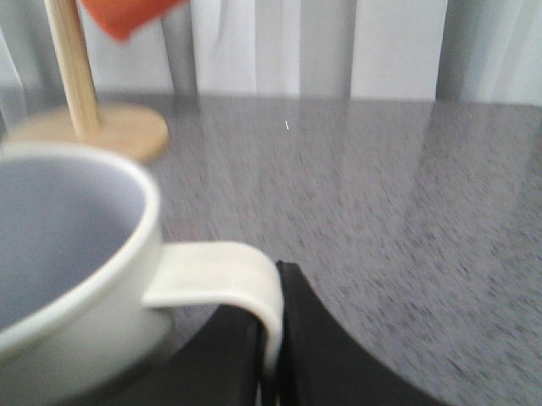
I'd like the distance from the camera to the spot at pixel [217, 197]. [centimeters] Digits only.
28.3
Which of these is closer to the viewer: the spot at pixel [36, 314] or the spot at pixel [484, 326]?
spot at pixel [36, 314]
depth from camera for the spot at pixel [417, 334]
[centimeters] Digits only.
18.0
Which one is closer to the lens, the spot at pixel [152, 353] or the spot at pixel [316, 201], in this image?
spot at pixel [152, 353]
